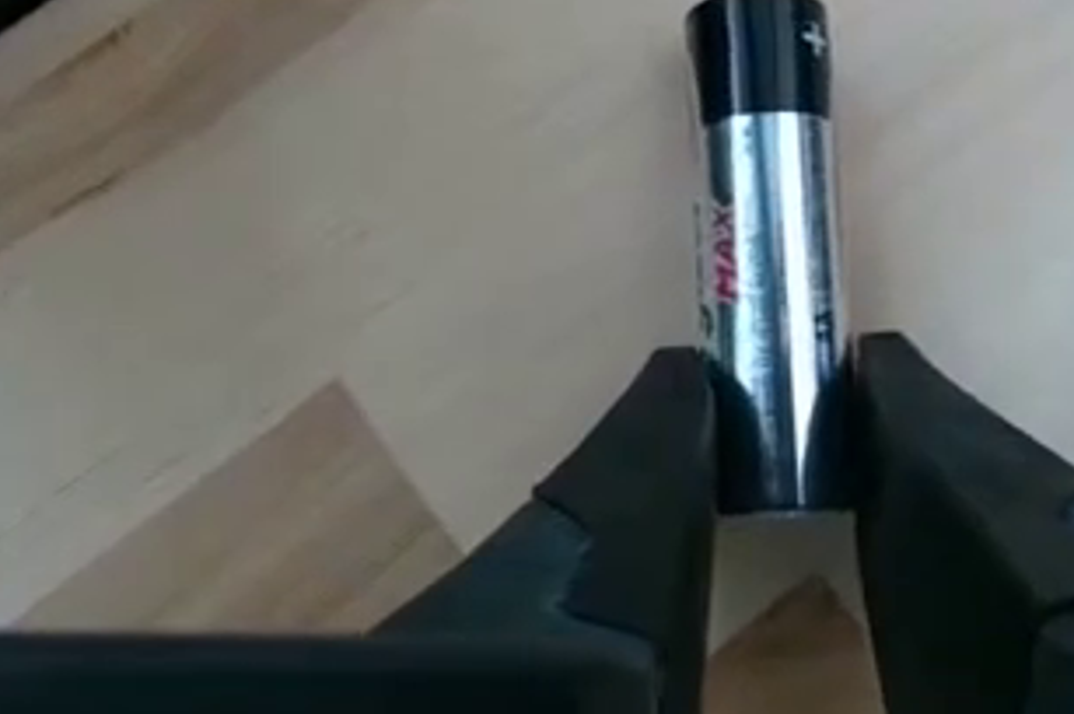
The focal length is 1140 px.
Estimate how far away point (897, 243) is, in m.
0.097
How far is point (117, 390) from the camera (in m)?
0.097
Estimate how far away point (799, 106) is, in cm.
9.5
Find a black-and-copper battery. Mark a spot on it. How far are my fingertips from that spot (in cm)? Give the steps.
Where the fingertips would meet: pixel (766, 404), depth ≈ 10.9 cm
Black-and-copper battery: pixel (767, 243), depth ≈ 9.3 cm
Ahead = object depth − fingertip depth = 9.3 − 10.9 = -1.6 cm
Right of the fingertips ≈ -0.1 cm
Down from the fingertips ≈ -1.6 cm
Distance = √(ahead² + right² + down²) = √((-1.6)² + (-0.1)² + (-1.6)²) = 2.3 cm
